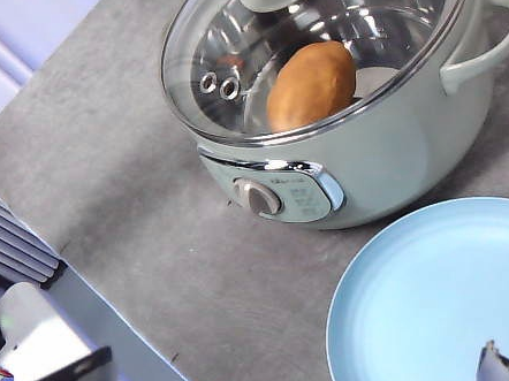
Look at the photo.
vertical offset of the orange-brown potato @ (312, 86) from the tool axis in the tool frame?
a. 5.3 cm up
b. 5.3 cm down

a

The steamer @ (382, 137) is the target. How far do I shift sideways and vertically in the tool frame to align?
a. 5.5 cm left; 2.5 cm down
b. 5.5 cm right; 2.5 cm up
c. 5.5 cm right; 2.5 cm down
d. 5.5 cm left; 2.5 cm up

b

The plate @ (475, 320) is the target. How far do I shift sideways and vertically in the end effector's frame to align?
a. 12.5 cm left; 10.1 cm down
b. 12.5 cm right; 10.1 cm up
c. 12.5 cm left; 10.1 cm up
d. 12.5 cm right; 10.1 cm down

d

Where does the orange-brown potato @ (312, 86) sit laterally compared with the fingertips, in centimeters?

1.1 cm right

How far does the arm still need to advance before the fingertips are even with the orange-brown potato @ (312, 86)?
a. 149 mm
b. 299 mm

b

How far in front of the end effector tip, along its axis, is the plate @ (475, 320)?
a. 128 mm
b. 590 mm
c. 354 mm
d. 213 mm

d

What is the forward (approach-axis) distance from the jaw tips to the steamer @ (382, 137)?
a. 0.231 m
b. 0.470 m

a

